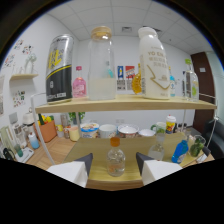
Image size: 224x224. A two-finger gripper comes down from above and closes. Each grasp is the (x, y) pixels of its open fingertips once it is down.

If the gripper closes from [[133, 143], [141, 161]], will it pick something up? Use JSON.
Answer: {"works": false, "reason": "misses"}

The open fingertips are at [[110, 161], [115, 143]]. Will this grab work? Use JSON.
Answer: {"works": true}

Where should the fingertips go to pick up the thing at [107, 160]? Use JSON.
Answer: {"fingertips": [[101, 149], [129, 153]]}

